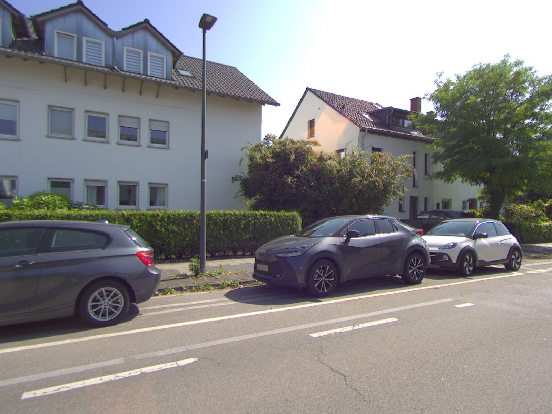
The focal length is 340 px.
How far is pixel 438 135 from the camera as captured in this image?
22.8 m

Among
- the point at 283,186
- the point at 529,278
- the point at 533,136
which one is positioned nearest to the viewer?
the point at 529,278

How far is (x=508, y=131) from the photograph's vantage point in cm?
1771

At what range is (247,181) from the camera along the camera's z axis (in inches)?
627

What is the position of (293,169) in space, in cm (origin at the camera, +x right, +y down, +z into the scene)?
(72, -151, 1439)

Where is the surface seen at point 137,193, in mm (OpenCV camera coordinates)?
(-6108, -584, 15055)

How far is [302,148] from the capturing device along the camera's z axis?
578 inches

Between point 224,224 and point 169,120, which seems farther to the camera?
point 169,120

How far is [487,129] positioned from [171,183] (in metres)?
17.3

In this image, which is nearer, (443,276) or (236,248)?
(443,276)

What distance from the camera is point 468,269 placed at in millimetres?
8662

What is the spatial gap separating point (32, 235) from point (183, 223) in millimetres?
5853

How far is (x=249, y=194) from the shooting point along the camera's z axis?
1759 centimetres

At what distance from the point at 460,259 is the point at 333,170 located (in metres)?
6.50

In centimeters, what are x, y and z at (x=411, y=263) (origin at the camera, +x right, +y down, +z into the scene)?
(313, 126, 782)

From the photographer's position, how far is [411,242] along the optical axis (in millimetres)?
8095

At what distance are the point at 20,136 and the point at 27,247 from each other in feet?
37.2

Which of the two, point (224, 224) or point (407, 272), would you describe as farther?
point (224, 224)

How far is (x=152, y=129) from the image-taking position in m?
17.4

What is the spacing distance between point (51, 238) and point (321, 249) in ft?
14.3

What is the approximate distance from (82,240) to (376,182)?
11.0 metres

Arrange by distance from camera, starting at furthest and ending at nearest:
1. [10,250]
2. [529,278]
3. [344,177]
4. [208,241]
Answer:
[344,177], [208,241], [529,278], [10,250]

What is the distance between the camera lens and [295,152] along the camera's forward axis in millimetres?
14482
